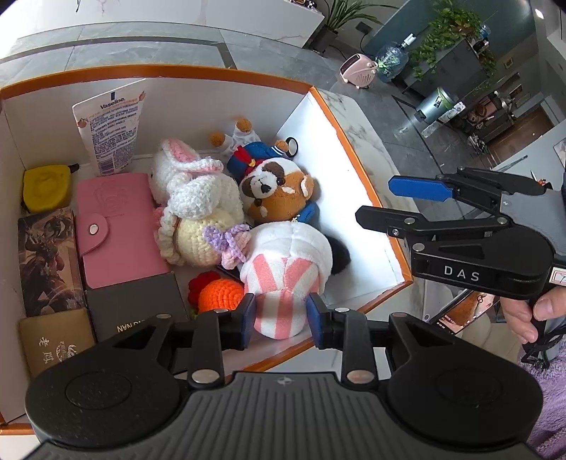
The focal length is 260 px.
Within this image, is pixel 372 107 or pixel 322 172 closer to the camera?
pixel 322 172

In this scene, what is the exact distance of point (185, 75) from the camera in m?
0.175

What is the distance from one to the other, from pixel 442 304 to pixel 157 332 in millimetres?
424

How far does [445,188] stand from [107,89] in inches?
11.72

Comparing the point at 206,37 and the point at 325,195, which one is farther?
the point at 206,37

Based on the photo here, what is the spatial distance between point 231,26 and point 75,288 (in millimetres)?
1623

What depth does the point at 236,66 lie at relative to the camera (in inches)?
40.94

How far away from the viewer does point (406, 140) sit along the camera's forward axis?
1.666 meters

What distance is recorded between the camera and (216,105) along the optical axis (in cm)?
22.3

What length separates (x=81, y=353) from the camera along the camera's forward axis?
5.6 cm

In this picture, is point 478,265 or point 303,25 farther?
point 303,25

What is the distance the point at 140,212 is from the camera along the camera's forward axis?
0.607ft

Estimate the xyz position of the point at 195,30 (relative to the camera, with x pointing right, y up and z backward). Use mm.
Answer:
(-467, 1099, -1032)

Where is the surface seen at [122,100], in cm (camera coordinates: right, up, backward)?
(-11.5, 9.7, -14.4)

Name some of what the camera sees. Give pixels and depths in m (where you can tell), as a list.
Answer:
- tan box (58,341)
- pink-striped plush (283,283): 0.141 m
- white tube (110,131): 0.161 m

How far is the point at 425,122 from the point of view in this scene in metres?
2.222

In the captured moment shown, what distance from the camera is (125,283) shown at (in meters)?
0.146

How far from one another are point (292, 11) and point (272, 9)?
133mm
